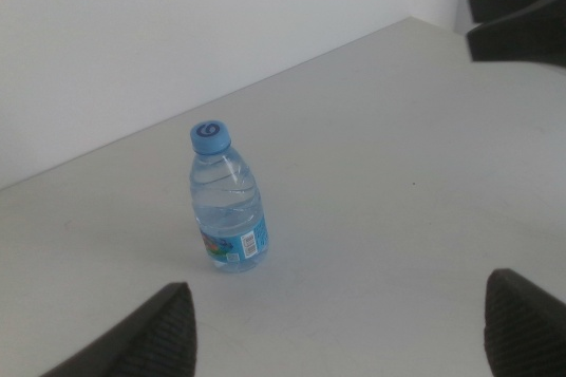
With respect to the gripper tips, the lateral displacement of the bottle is 95 millimeters to the left.
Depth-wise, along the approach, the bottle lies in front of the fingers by 291 millimeters.
